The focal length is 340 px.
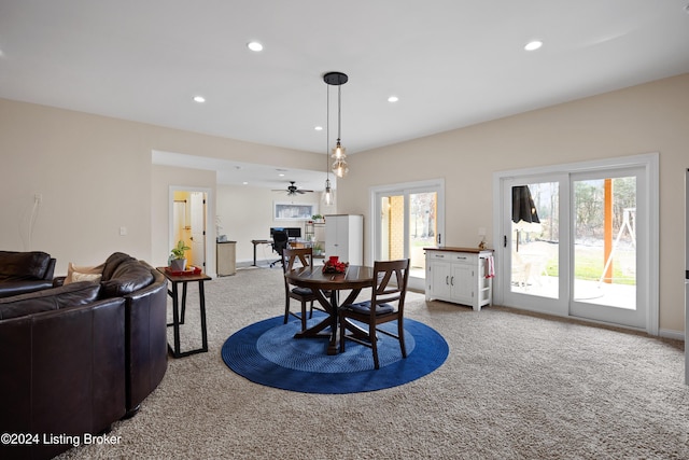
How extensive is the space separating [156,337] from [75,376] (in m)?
0.65

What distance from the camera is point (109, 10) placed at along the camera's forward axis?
7.97 ft

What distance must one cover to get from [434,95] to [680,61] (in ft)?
7.49

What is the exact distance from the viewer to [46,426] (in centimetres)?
166

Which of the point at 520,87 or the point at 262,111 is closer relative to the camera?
the point at 520,87

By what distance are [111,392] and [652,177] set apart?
17.1 feet

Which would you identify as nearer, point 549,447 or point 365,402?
point 549,447

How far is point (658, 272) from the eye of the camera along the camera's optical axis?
3633 mm

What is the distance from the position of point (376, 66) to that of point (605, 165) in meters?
2.96

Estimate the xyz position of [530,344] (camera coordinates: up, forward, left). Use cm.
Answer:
(-116, 340, -188)

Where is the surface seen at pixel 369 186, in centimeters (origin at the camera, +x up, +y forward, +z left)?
(88, 686, -52)

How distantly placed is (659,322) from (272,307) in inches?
181

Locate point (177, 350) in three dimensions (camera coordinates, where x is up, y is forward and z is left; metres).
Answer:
(-1.09, 3.03, 1.51)

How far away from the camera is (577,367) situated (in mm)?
2852

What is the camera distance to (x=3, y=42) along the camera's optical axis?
113 inches

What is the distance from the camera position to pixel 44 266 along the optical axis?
13.3 ft

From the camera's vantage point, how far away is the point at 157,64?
3256mm

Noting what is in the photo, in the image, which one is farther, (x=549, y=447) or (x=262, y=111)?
(x=262, y=111)

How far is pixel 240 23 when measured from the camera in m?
2.58

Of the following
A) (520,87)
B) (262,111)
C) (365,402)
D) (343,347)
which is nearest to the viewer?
(365,402)

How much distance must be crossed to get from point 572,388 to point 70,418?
3223 mm

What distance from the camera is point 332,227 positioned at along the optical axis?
7051 millimetres

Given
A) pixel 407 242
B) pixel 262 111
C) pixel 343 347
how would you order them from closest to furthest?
pixel 343 347, pixel 262 111, pixel 407 242
